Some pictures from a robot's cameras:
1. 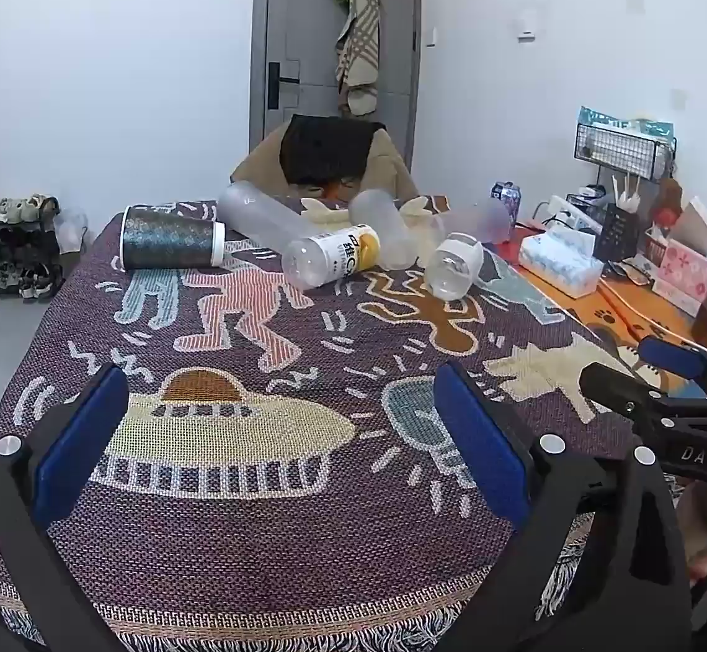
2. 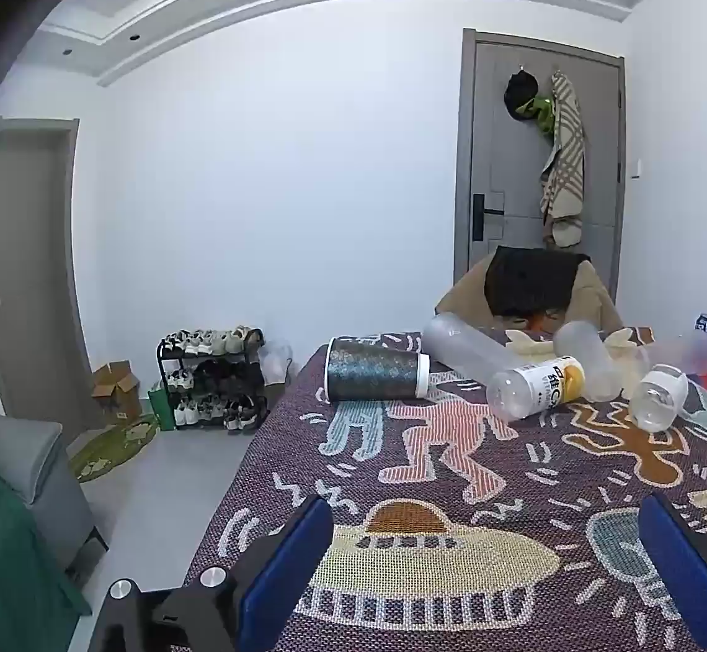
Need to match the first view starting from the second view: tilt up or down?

down

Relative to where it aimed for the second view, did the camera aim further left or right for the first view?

right

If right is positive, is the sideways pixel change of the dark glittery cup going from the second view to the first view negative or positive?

negative

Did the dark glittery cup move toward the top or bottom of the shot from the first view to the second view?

bottom

